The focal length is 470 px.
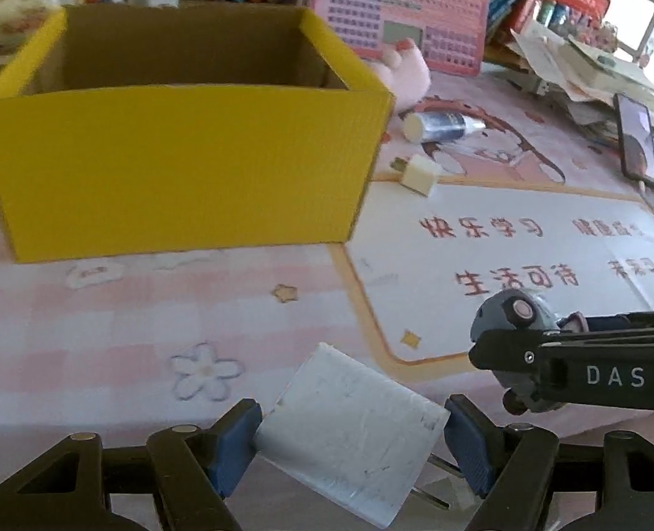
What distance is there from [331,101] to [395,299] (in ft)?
0.451

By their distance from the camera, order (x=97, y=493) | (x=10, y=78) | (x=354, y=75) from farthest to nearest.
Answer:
(x=354, y=75), (x=10, y=78), (x=97, y=493)

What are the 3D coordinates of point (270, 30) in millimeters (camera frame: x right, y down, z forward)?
(-57, -226, 405)

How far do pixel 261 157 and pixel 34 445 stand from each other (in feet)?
0.668

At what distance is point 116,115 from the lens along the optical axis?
0.220m

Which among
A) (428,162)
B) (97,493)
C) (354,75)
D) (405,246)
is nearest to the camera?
(97,493)

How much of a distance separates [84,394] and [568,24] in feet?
3.376

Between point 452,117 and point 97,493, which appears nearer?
point 97,493

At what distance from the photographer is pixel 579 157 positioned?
0.611m

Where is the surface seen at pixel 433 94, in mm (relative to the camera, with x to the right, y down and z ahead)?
(150, -250, 630)

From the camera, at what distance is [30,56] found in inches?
10.03

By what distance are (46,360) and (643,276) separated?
0.533 metres

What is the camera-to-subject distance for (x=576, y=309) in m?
0.348

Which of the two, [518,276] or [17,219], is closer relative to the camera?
[17,219]

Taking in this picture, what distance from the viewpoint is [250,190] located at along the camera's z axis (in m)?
0.283

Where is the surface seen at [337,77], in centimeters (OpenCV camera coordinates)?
(0.7, -14.3, 33.2)

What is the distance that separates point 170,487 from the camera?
0.235 feet

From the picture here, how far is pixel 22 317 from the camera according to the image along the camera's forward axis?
9.34 inches

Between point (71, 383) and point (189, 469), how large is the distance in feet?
0.588

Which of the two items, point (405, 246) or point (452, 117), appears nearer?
point (405, 246)

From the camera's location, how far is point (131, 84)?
0.402 meters

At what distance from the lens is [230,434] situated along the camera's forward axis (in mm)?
106

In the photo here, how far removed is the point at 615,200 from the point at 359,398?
56.7 centimetres
